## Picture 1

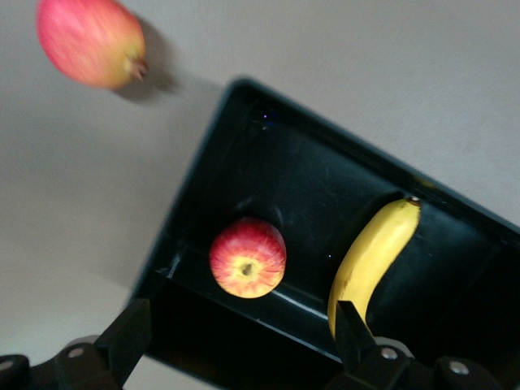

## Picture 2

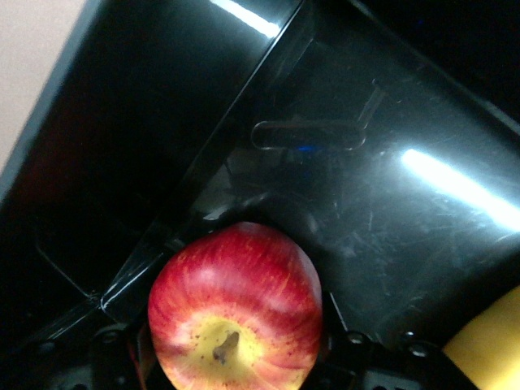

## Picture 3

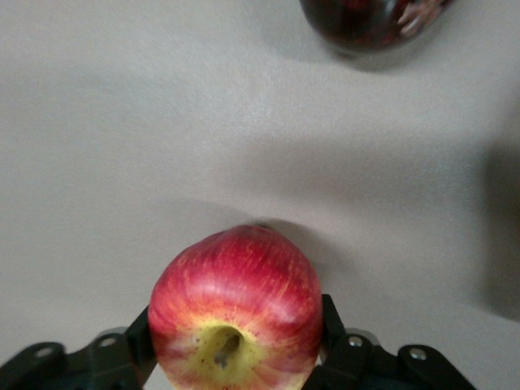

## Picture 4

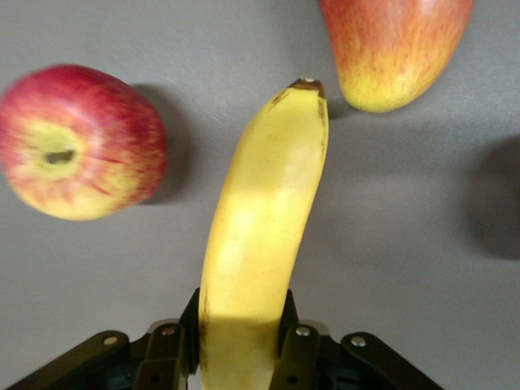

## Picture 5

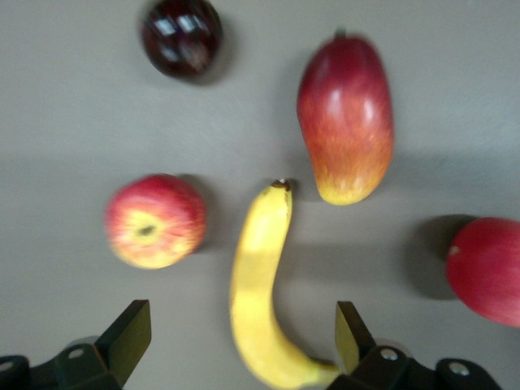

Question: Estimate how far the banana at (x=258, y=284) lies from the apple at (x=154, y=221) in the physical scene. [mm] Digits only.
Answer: 97

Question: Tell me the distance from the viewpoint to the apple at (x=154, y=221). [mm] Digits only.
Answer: 225

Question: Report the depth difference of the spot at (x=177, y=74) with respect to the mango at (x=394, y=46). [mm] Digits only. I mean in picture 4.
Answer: 52

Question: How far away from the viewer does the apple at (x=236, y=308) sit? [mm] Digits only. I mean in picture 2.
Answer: 108

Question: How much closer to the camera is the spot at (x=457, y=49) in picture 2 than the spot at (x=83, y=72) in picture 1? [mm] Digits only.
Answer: 118

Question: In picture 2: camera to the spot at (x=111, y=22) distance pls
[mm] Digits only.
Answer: 66

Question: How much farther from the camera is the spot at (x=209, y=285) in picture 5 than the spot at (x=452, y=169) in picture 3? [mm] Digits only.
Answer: 151

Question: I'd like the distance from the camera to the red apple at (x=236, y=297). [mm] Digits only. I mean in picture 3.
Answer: 106

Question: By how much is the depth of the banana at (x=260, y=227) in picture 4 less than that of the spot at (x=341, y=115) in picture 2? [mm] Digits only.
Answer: 25

